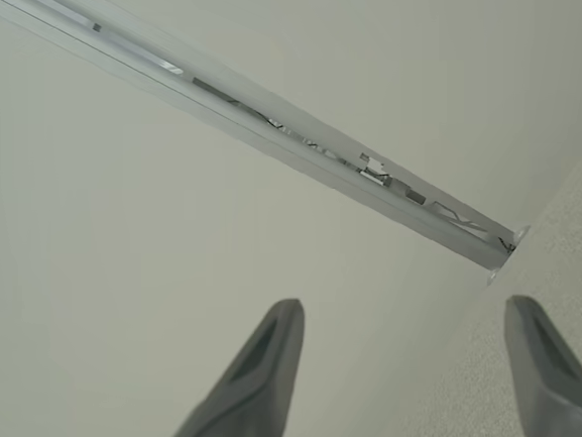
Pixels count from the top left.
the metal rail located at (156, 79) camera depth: 28.1 inches
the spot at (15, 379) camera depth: 34.2 inches
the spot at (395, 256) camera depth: 28.5 inches
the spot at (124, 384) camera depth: 33.3 inches
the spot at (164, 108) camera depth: 28.4 inches
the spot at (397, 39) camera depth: 25.4 inches
